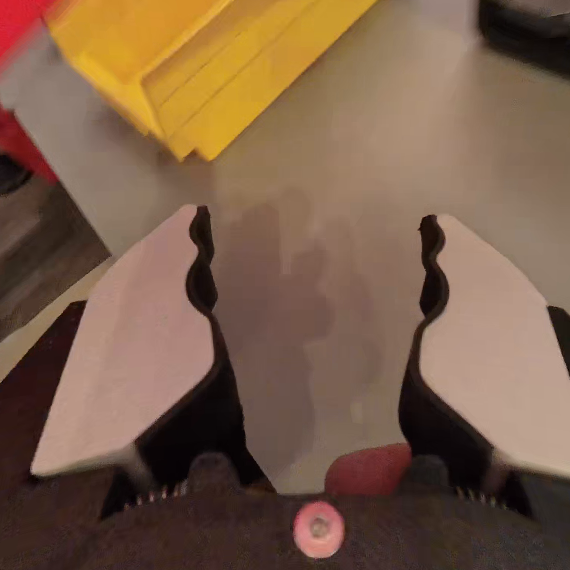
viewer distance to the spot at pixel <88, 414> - 7.1 cm.
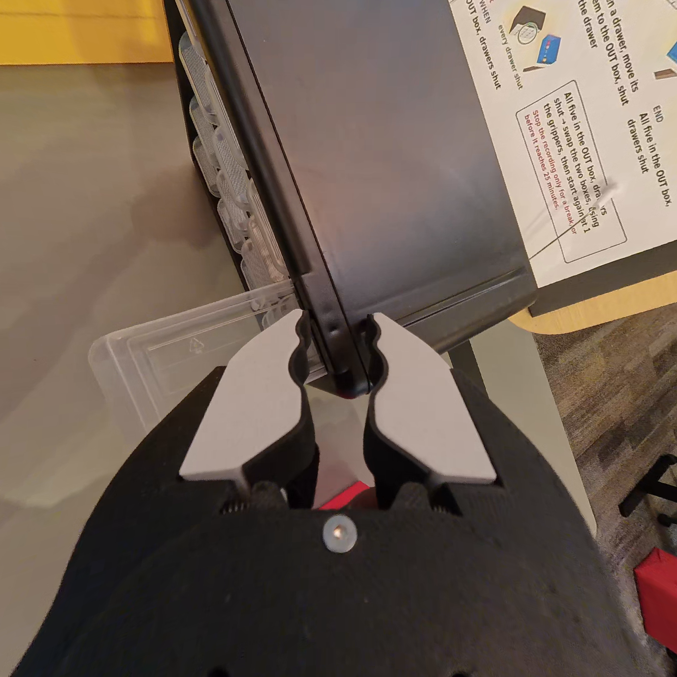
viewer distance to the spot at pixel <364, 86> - 15.4 cm.
